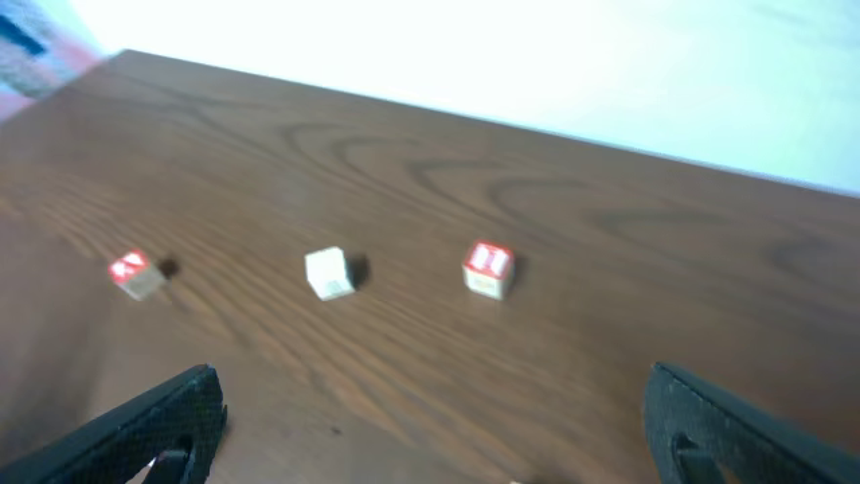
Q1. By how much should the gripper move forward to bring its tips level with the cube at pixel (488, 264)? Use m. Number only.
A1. 0.232

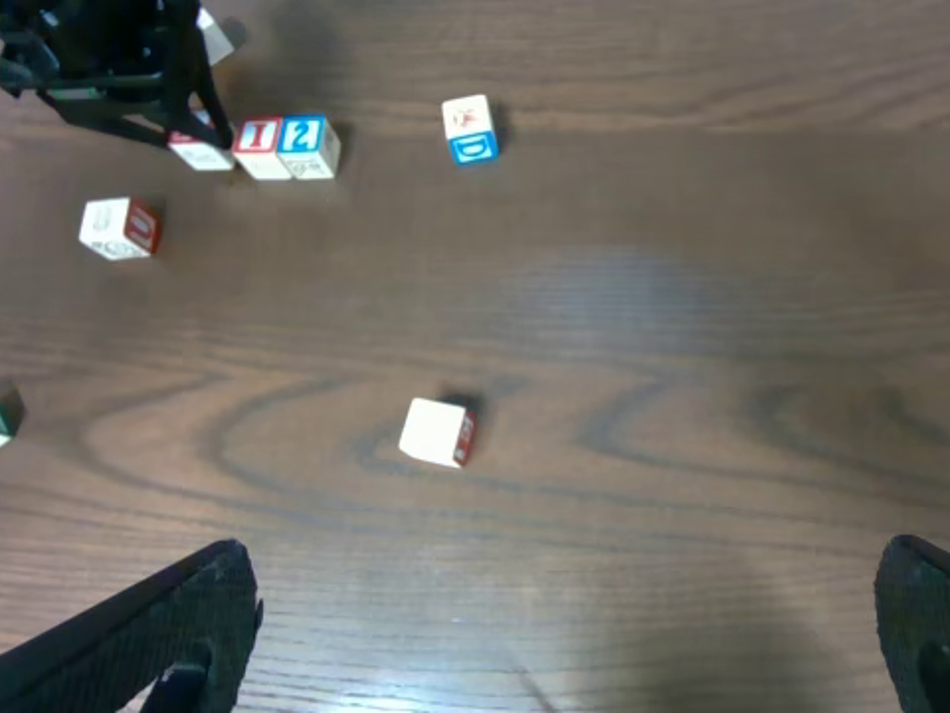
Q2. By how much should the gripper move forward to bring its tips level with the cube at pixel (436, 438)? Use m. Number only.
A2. 0.229

